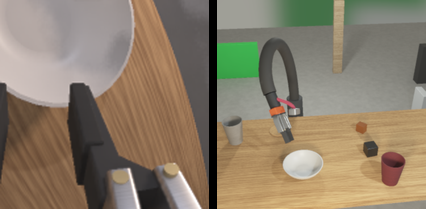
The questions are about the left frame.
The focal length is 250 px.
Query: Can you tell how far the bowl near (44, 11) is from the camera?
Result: About 20.3 cm
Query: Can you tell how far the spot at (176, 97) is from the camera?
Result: About 33.3 cm
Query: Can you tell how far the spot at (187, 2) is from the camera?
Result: About 61.0 cm
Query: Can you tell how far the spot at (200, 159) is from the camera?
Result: About 38.3 cm
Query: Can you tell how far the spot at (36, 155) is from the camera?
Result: About 20.9 cm
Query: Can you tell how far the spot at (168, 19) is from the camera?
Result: About 68.2 cm
